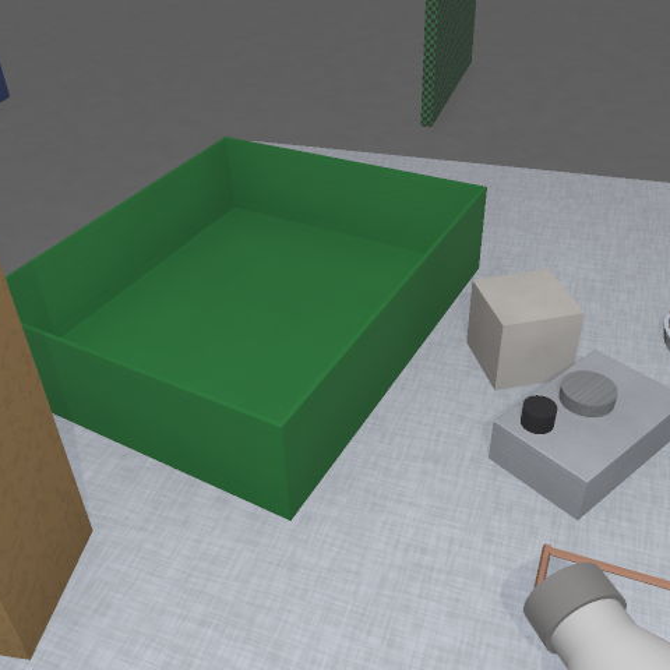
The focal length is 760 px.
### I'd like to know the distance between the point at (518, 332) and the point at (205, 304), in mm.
188 mm

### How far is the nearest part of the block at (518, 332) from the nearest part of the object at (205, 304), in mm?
21 mm

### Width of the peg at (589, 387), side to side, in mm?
24 mm

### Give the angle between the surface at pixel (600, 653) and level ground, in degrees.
41°

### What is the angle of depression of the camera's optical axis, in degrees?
37°

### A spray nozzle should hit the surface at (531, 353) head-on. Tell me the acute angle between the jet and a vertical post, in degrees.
90°

